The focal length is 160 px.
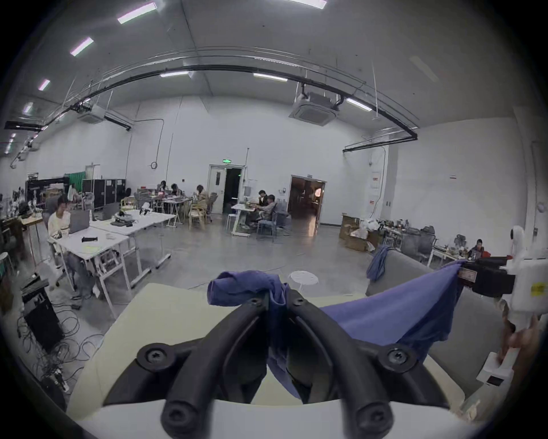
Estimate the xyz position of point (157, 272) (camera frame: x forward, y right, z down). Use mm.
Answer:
(1927, -1720, 773)

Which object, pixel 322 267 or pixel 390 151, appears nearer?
pixel 322 267

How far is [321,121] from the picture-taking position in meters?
3.59

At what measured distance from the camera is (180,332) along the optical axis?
27.53 inches

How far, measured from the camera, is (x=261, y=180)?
22.070 feet

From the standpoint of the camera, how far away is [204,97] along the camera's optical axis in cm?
486.1

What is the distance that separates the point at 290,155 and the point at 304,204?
7.951 feet

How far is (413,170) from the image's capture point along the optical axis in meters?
5.31

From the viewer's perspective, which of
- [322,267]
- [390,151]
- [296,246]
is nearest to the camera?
[322,267]

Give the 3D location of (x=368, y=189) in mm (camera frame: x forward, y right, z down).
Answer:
(7493, 4906, -1597)

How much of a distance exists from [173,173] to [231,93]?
4294 mm

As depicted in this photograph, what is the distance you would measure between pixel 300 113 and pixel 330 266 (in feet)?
11.86

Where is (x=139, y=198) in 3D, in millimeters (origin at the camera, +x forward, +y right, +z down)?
(3211, -3467, -543)

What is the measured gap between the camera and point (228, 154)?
6286 mm

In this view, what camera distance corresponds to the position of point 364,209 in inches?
302.49

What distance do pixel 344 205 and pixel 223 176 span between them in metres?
5.85

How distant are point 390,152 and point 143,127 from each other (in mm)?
11825

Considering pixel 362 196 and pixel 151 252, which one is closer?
pixel 151 252

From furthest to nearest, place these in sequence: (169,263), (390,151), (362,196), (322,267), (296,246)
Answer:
(362,196) → (390,151) → (296,246) → (322,267) → (169,263)

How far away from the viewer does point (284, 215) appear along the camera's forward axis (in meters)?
6.16

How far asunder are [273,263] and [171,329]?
2.39 meters

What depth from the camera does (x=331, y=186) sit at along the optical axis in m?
7.28

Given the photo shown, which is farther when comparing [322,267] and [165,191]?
[165,191]
